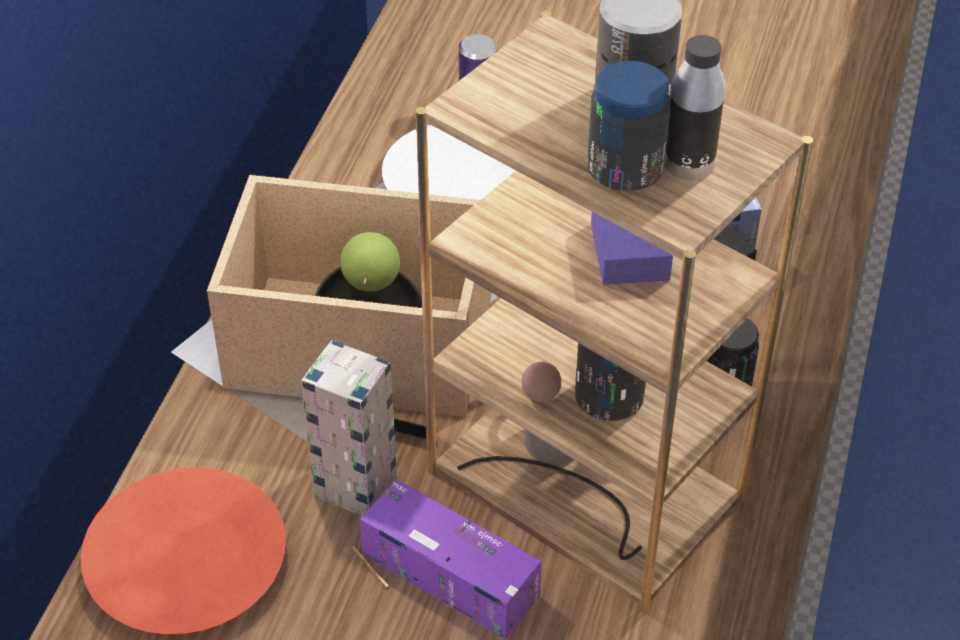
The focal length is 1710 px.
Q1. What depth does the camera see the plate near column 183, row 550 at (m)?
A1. 1.91 m

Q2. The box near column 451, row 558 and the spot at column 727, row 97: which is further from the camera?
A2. The spot at column 727, row 97

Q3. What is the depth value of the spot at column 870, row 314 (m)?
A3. 1.81 m

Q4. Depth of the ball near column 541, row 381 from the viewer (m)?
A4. 1.79 m

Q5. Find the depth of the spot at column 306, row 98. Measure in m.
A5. 3.32 m

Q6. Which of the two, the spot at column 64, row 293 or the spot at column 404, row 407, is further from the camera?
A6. The spot at column 64, row 293

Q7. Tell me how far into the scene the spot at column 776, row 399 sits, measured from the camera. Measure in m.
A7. 2.07 m

